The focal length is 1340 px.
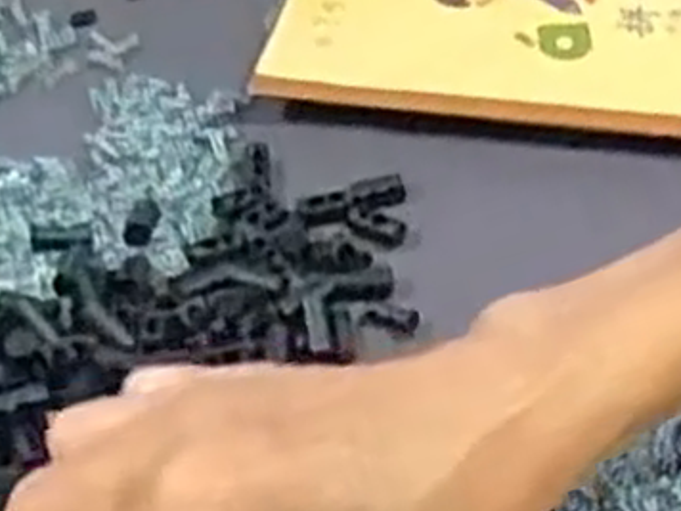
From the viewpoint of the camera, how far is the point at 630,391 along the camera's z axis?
0.295 m

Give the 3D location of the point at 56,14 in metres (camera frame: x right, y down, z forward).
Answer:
(-0.109, -0.094, 0.536)

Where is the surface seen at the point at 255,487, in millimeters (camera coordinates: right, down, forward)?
(-17, 48, 287)

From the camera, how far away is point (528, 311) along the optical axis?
0.319 meters

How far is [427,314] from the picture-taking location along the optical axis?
420 mm

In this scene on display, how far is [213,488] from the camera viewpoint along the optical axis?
0.286 meters

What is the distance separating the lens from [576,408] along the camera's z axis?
293 mm

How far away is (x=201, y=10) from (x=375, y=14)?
76mm

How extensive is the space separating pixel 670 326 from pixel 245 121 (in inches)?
8.84

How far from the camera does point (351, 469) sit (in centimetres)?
28.9

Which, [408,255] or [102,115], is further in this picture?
[102,115]

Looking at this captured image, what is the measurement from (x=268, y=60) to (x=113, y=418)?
0.624ft

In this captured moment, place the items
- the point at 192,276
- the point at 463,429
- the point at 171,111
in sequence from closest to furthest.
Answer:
the point at 463,429, the point at 192,276, the point at 171,111

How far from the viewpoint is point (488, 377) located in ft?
0.993

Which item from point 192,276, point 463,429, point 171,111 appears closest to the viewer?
point 463,429

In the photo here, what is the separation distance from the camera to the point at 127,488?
305 mm

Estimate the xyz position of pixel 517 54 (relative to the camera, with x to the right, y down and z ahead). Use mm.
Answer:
(63, -72, 475)

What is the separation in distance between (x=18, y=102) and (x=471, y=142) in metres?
0.172

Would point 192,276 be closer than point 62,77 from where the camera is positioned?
Yes

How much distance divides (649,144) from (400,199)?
87 mm

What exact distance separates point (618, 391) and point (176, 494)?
0.319ft

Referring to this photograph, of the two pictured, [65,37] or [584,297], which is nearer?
[584,297]

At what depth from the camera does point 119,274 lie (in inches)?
16.86
